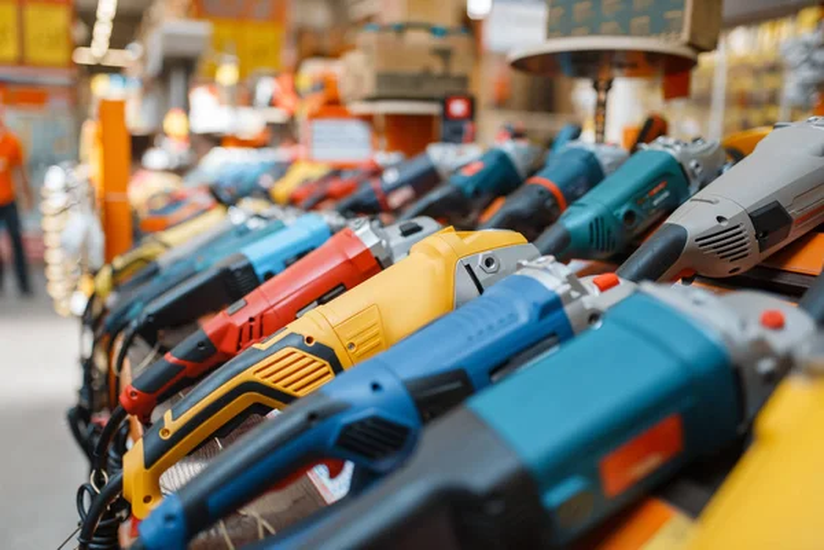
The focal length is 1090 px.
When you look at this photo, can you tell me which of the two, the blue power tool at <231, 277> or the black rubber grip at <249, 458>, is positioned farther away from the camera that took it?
The more distant is the blue power tool.
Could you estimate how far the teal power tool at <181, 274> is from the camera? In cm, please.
Approximately 164cm.
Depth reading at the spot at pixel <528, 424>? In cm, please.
Somewhere near 90cm.
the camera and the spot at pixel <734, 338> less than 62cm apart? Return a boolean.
False
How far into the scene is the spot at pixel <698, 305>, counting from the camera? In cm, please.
The depth is 95cm.
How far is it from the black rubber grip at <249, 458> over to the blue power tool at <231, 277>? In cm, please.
50cm
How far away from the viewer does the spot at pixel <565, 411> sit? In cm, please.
91cm or so.
